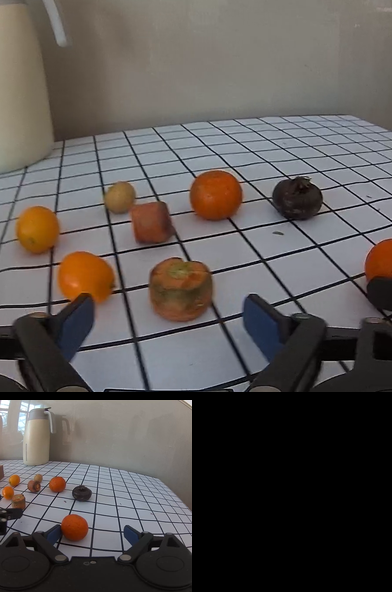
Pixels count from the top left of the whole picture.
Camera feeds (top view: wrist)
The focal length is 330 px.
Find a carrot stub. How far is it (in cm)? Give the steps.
Position in the image: (180, 289)
Edge pixels: (149, 289), (212, 289)
Size in pixels = 212 − 149 = 63 px
Actual size ≈ 3.4 cm
Distance = focal length × actual size / size in pixels = 330 × 3.4 / 63 = 17.8 cm
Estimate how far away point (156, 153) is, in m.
0.41
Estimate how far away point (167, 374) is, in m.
0.15
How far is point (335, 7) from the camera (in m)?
0.51
